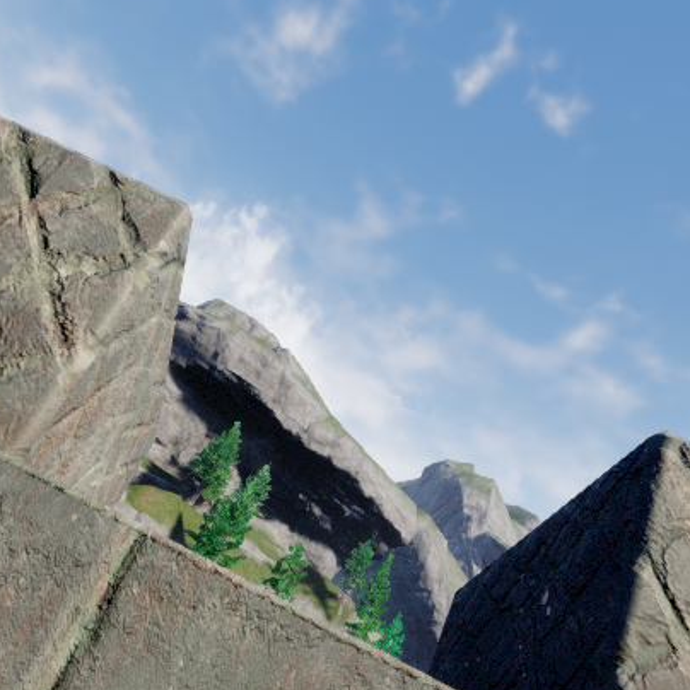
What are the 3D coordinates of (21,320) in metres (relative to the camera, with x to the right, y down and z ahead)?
(-0.95, -0.07, 1.50)

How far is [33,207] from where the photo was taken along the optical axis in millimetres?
1670

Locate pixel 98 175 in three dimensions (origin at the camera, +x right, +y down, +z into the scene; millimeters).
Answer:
(-827, -559, 1770)

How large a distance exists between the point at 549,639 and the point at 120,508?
6020 cm

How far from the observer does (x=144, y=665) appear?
36.1 inches

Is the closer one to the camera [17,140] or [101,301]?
[101,301]

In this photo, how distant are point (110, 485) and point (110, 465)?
177 mm

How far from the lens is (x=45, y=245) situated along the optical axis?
1.62 m

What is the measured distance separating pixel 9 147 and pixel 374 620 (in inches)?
2585

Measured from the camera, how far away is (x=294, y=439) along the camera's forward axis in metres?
77.2

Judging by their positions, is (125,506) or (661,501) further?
(125,506)

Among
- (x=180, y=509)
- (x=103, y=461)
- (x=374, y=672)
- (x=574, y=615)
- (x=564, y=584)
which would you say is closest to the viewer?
(x=374, y=672)

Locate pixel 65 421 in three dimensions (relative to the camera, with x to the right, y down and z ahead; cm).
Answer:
(-84, 23, 154)

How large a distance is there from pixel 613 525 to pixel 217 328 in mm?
76475

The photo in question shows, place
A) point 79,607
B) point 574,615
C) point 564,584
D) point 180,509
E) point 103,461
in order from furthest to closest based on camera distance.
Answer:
point 180,509, point 103,461, point 564,584, point 574,615, point 79,607

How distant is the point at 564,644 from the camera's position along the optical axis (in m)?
1.66

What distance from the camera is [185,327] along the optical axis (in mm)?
76074

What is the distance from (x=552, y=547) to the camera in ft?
6.58

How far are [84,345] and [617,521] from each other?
169 centimetres

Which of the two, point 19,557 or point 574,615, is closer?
point 19,557

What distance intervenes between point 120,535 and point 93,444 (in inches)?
37.1

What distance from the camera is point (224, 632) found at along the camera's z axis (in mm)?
968

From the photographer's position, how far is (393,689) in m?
0.99
